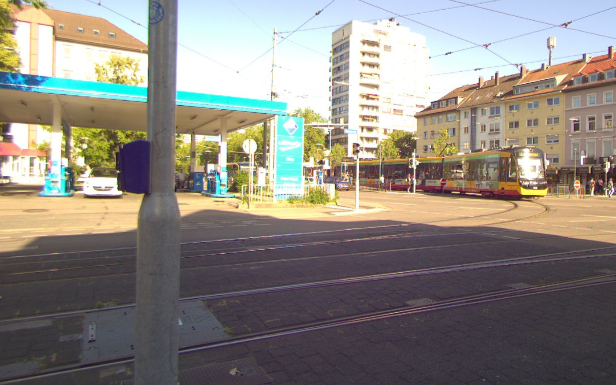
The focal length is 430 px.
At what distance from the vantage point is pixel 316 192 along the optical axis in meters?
19.7

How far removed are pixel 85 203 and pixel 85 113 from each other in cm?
1283

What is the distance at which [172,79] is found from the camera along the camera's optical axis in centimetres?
179

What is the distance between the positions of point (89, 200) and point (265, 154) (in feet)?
55.4

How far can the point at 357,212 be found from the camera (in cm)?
1656

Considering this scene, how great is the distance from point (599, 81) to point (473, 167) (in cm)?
3690

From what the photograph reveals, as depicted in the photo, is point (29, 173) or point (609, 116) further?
point (609, 116)

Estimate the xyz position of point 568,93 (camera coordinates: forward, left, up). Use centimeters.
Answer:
(5895, -3754, 1366)

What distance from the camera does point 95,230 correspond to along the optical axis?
11.3m

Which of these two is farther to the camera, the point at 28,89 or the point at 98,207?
the point at 28,89

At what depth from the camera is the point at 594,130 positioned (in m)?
55.6

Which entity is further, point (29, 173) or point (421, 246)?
point (29, 173)

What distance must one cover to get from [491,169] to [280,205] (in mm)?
17773

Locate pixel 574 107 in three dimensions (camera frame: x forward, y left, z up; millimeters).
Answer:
(58111, -37954, 11618)

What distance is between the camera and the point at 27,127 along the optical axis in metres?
50.9

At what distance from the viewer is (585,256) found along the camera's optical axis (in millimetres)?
7280

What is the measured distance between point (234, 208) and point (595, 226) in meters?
12.1

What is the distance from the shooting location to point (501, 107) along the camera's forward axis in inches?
2735

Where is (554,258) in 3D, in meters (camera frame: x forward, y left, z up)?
(6.98, -4.13, -1.08)

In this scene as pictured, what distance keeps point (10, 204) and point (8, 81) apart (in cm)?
563

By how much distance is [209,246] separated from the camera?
823cm

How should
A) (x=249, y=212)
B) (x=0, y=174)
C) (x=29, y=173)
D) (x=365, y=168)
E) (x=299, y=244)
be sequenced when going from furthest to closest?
(x=365, y=168) → (x=29, y=173) → (x=0, y=174) → (x=249, y=212) → (x=299, y=244)

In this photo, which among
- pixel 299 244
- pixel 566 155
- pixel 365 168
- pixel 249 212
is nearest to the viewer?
pixel 299 244
